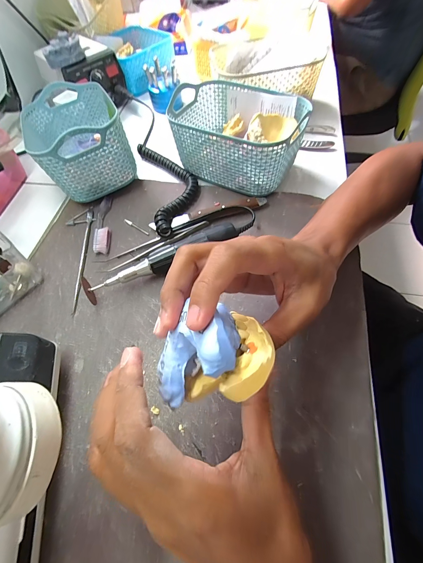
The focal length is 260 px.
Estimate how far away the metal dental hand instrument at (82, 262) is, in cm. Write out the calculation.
Edge pixels: (90, 207), (75, 313)
Real span ≈ 13.3 cm
Apparent span = √((90 - 75)² + (313 - 207)²) = 107 px
Depth = focal length × real span / apparent span = 260 × 13.3 / 107 = 32.3 cm
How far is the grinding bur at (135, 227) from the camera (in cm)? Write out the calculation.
Edge pixels: (124, 219), (149, 234)
Real span ≈ 3.8 cm
Apparent span = √((149 - 124)² + (234 - 219)²) = 29 px
Depth = focal length × real span / apparent span = 260 × 3.8 / 29 = 34.1 cm
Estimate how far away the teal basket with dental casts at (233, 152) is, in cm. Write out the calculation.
Edge pixels: (166, 112), (312, 112)
Real span ≈ 20.1 cm
Apparent span = 312 - 166 = 146 px
Depth = focal length × real span / apparent span = 260 × 20.1 / 146 = 35.8 cm
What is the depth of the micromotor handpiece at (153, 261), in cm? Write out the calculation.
Edge pixels: (85, 293), (234, 226)
Real span ≈ 18.6 cm
Apparent span = √((234 - 85)² + (293 - 226)²) = 163 px
Depth = focal length × real span / apparent span = 260 × 18.6 / 163 = 29.7 cm
